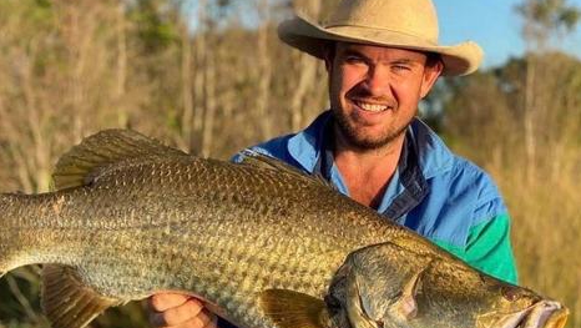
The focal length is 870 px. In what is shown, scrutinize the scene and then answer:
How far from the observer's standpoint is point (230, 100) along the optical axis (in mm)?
14093

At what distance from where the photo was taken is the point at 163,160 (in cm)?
252

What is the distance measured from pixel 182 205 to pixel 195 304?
0.32 meters

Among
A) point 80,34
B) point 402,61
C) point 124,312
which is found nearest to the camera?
point 402,61

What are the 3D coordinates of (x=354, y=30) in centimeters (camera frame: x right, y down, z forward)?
(23, -47, 309)

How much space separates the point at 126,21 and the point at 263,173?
9783 millimetres

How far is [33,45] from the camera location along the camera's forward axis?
10.1m

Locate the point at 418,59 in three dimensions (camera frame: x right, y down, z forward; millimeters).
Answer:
(464, -380, 3178)

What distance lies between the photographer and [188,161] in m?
2.50

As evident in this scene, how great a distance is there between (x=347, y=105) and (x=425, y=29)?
0.41 m

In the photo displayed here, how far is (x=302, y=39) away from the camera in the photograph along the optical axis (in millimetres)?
3538

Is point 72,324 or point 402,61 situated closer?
point 72,324

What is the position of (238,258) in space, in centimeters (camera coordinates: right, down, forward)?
(-14, 26, 235)

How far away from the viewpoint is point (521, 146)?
13194mm

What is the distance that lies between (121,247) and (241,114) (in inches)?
442

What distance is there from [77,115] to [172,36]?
25.3 ft

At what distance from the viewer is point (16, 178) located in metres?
9.87

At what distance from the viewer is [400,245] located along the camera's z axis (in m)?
2.30

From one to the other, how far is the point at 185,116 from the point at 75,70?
4.40 m

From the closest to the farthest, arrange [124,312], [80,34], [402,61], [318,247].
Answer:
[318,247] < [402,61] < [124,312] < [80,34]

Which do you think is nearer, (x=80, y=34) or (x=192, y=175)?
(x=192, y=175)

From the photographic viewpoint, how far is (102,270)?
2.44 m
